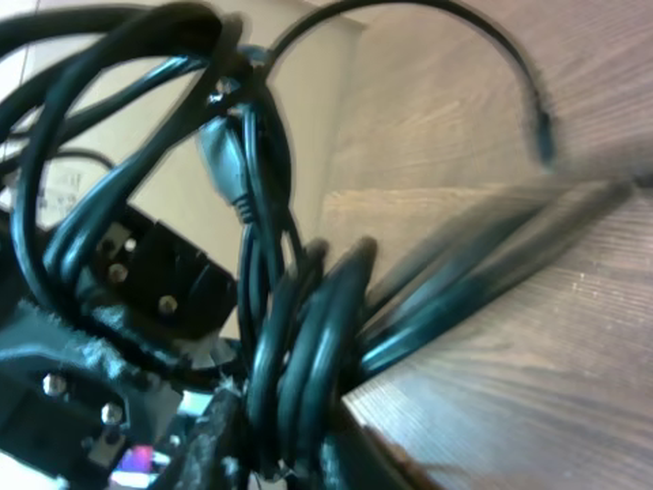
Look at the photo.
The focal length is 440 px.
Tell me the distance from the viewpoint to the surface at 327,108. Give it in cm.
103.9 cm
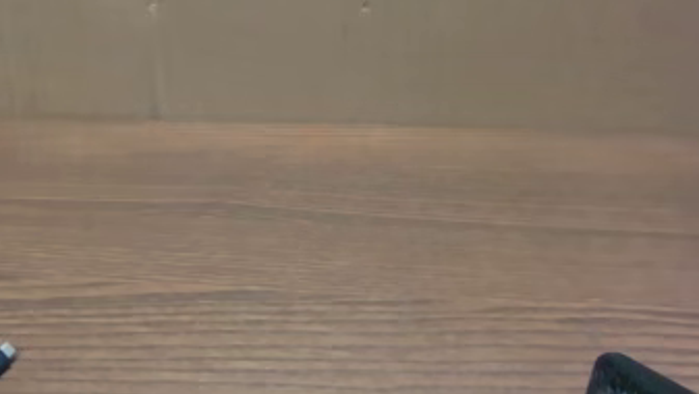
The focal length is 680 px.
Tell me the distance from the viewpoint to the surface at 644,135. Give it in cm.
63.0 cm
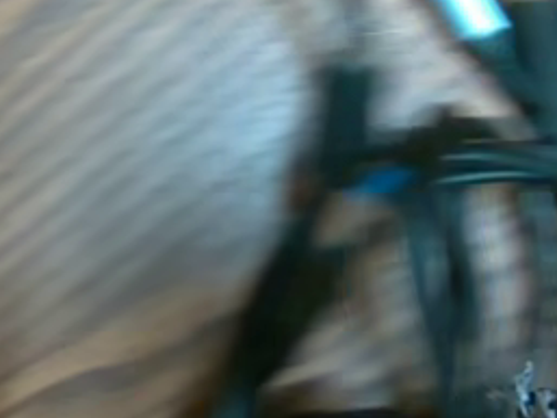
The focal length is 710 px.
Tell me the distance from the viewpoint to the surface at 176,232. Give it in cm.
17.0 cm
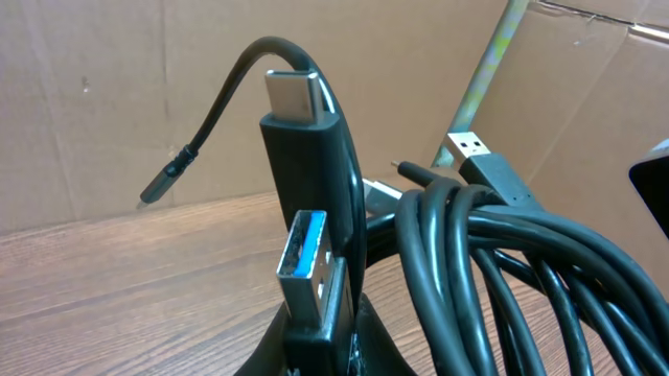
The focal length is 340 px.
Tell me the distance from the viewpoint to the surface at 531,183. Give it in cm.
79.9 cm
